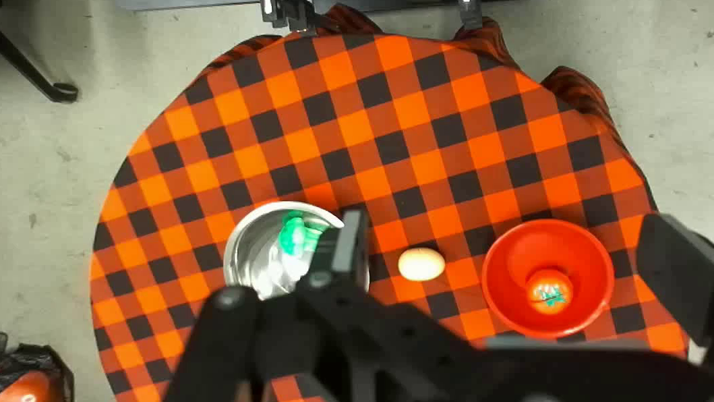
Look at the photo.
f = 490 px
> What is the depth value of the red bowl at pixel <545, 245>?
About 26.6 in from the camera.
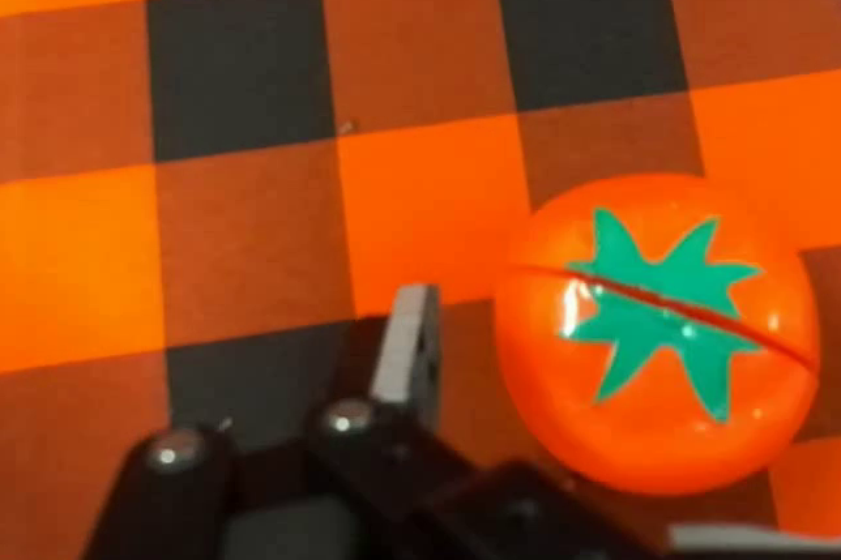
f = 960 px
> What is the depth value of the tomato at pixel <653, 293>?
About 6.6 in from the camera.
